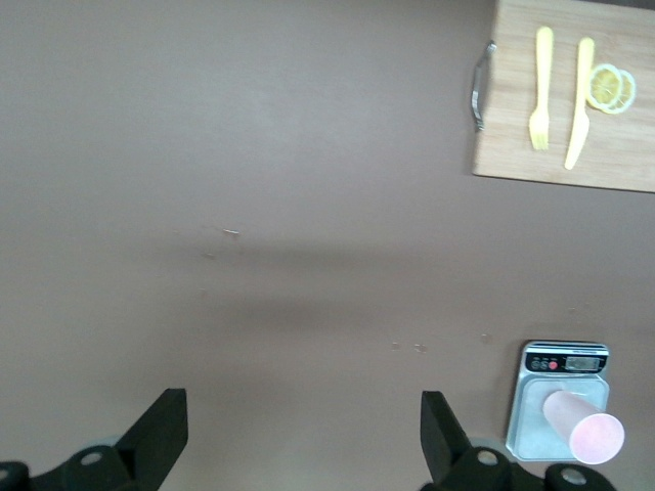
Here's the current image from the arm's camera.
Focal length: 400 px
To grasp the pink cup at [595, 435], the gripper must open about 6.5 cm.
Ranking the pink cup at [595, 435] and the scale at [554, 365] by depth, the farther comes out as the scale.
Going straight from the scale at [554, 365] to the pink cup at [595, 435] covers 11.7 cm.
